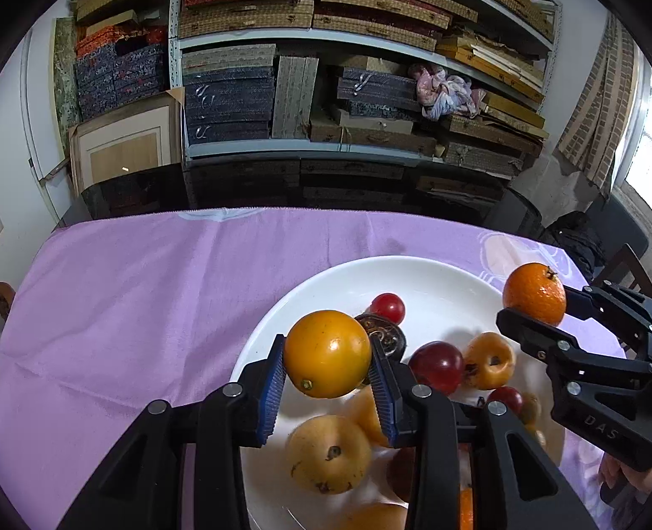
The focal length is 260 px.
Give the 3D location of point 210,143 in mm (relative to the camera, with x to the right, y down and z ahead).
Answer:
(-530, -563, 1013)

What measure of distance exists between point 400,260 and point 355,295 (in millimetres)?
51

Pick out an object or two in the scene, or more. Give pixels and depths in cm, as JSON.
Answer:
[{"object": "white oval plate", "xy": [260, 346], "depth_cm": 15.0}, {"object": "tangerine", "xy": [534, 292], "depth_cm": 10.9}, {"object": "smooth yellow-orange fruit", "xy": [326, 353], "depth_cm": 9.3}]

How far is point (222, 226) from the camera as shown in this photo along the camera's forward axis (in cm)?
28.2

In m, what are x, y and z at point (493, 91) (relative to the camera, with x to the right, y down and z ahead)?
(0.869, -0.923, 0.913)

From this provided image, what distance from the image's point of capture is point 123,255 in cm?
23.5

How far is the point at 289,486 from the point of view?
0.111 metres

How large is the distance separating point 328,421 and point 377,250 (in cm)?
19.3

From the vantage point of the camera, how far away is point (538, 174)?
1.154 m

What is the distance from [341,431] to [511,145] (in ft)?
5.031

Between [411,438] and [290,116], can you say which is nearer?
[411,438]

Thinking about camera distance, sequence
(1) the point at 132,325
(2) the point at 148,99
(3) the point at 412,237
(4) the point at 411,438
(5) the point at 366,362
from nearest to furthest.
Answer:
(4) the point at 411,438, (5) the point at 366,362, (1) the point at 132,325, (3) the point at 412,237, (2) the point at 148,99

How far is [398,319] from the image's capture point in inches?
7.31

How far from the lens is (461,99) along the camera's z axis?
35.24 inches

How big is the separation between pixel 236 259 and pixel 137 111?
42.26 inches

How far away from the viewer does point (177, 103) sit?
0.767 metres

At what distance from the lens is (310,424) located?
11.7 centimetres

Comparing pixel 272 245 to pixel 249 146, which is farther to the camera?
pixel 249 146
